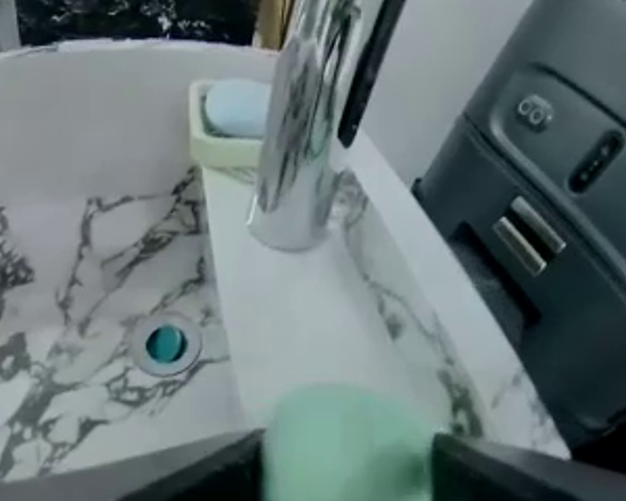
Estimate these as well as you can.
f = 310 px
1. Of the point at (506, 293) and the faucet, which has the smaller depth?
the faucet
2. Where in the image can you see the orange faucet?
no orange faucet in view
